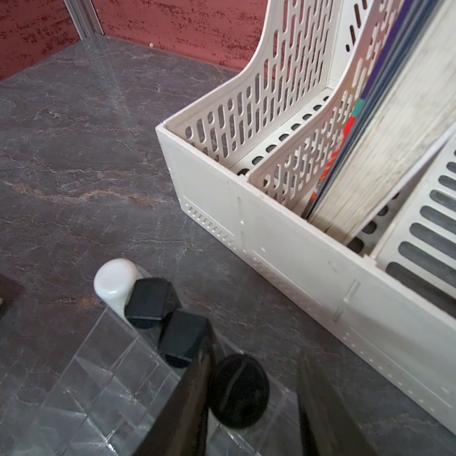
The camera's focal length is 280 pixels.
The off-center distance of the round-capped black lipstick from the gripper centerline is 0.4 cm left.
